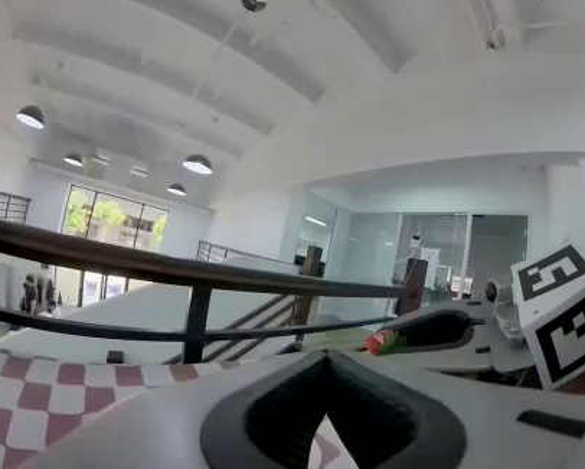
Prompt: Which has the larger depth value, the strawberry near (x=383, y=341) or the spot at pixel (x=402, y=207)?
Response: the spot at pixel (x=402, y=207)

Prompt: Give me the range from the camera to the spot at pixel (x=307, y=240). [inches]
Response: 169.1 inches

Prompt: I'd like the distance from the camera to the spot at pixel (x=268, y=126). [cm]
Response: 464.0 centimeters

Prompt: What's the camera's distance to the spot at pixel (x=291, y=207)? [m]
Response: 3.917 meters

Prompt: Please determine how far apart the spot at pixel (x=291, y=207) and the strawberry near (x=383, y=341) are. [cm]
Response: 379.0 centimeters

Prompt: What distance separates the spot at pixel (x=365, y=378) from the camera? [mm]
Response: 72 millimeters

